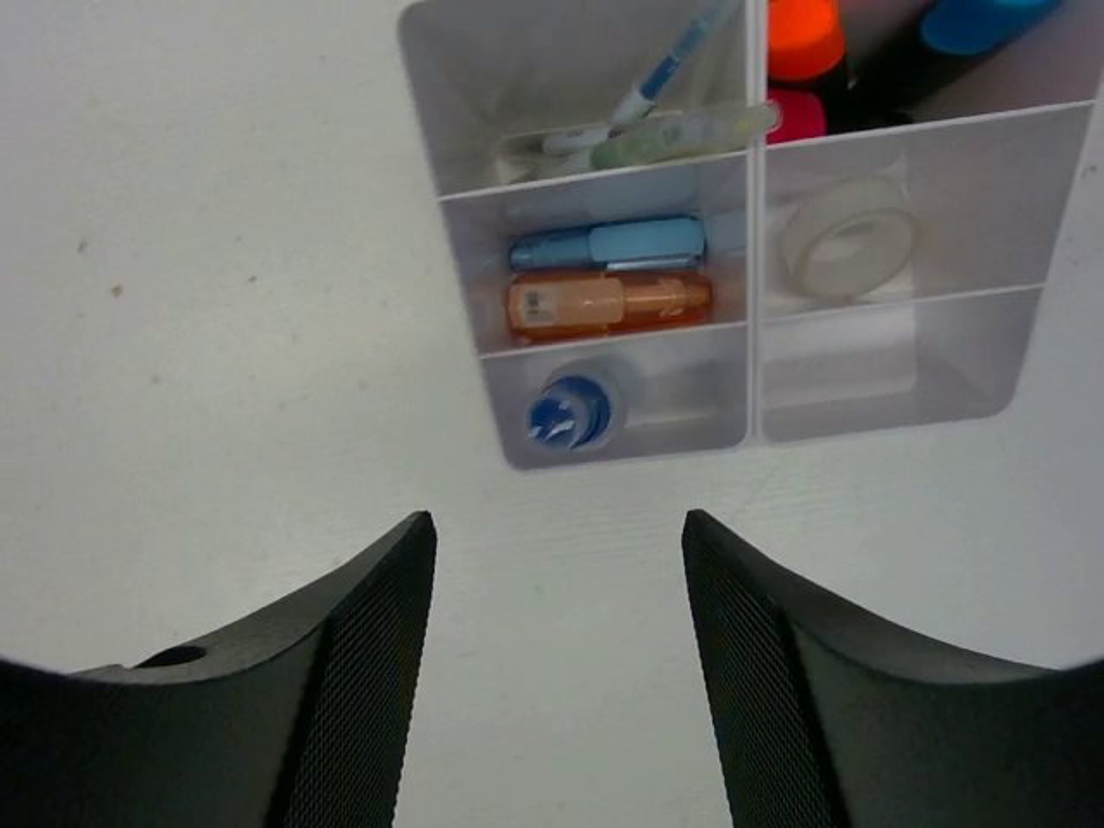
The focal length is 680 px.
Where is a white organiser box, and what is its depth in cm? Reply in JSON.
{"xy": [787, 370], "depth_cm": 31.3}
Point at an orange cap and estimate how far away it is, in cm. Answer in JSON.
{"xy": [806, 43], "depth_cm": 19.6}
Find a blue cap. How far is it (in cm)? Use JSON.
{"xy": [570, 418], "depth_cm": 22.2}
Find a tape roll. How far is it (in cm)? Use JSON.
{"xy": [849, 240], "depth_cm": 27.3}
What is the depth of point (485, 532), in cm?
34.1
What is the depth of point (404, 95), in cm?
30.7
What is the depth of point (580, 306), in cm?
28.8
